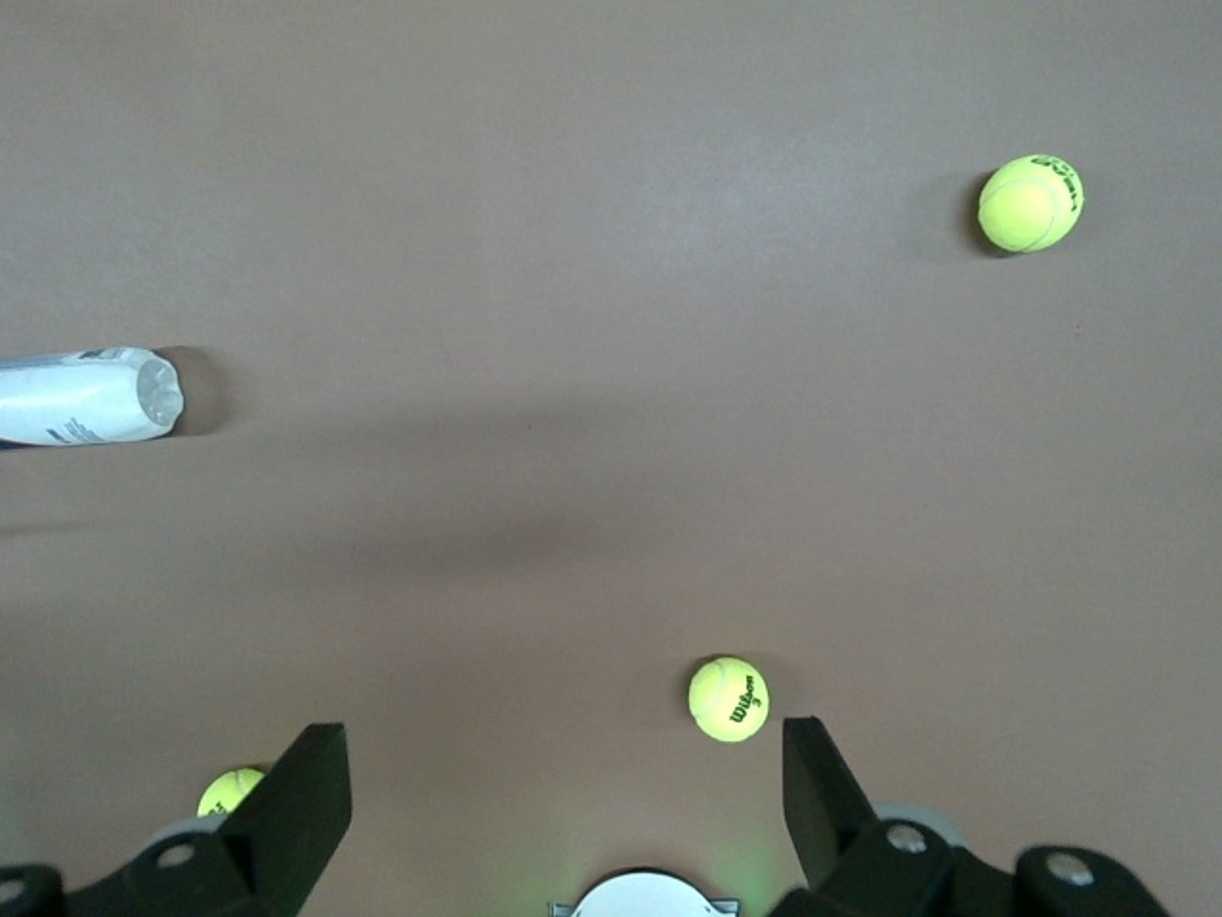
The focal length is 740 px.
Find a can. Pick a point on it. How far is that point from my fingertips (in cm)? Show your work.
Where the fingertips would meet: at (567, 730), depth ≈ 16.4 cm
Can: at (86, 398), depth ≈ 55.1 cm
Ahead = object depth - fingertip depth = 55.1 - 16.4 = 38.7 cm
Right of the fingertips ≈ -38.7 cm
Down from the fingertips ≈ -10.7 cm
Straight-line distance = √(ahead² + right² + down²) = √(38.7² + (-38.7)² + (-10.7)²) = 55.8 cm
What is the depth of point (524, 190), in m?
0.576
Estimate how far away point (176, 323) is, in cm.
61.3
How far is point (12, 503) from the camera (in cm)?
65.7
